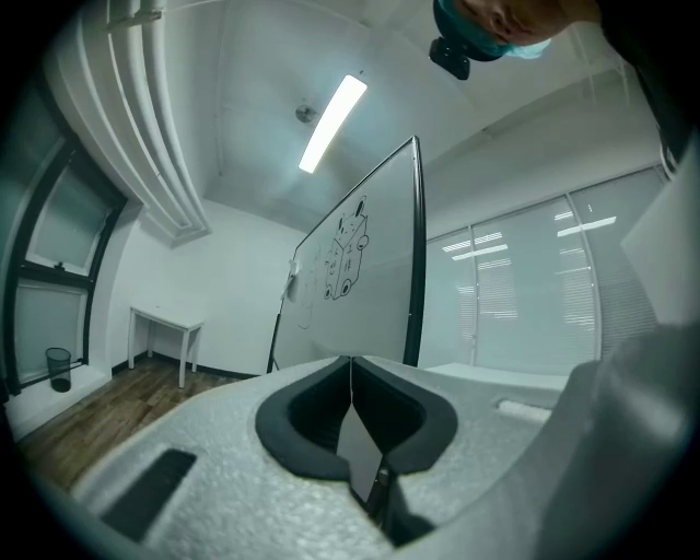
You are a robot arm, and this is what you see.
**Question:** Where along the depth axis is pixel 263,295, counting from the camera? Measure in m. Number only.
**Answer:** 2.35

**Question:** What's the distance between pixel 301,235 and pixel 410,142? Measure in m. Number only.
**Answer:** 2.66

**Question:** Camera-to-pixel 248,323 range? Measure in m. Number only.
**Answer:** 2.18

**Question:** From where this photo was taken, how far away is pixel 410,142? Measure in m. Number only.
**Answer:** 0.38

